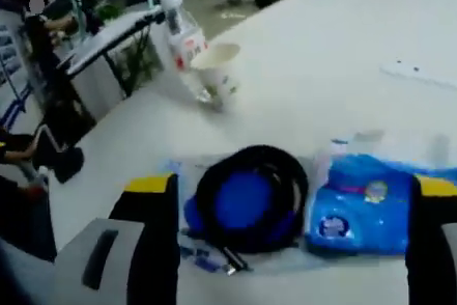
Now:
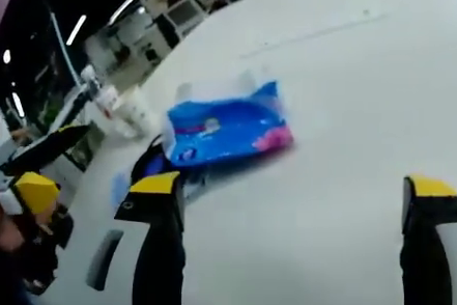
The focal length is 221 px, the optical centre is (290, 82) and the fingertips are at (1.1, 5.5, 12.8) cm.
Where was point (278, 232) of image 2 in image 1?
out of view
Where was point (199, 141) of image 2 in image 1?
[352, 209]
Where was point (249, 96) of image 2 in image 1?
[435, 172]
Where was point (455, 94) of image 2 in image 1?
out of view
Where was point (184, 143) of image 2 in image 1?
[330, 204]
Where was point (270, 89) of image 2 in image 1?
out of view
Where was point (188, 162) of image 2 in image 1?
[333, 241]
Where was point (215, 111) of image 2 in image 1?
[389, 175]
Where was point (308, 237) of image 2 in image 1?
out of view
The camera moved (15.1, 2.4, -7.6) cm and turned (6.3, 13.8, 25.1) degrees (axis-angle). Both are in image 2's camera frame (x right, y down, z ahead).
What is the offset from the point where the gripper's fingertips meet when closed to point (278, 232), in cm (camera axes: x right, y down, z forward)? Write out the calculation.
Match in image 1: out of view, so can't triangulate
Depth by eye ≈ 14.4 cm
Right of the camera ≈ -1.0 cm
Down from the camera ≈ 11.9 cm
From the fingertips = (right, down, depth) − fingertips = (-1.0, 11.9, 14.4) − (1.1, 5.5, 12.8) = (-2.1, 6.4, 1.6) cm
Between the fingers? no
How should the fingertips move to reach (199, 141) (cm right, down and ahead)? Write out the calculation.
Match in image 1: (352, 209)
Lens distortion: too large to triangulate
Depth by eye ≈ 21.2 cm
Right of the camera ≈ -9.6 cm
Down from the camera ≈ 6.2 cm
From the fingertips = (right, down, depth) − fingertips = (-9.6, 6.2, 21.2) − (1.1, 5.5, 12.8) = (-10.7, 0.7, 8.4) cm
Between the fingers? no
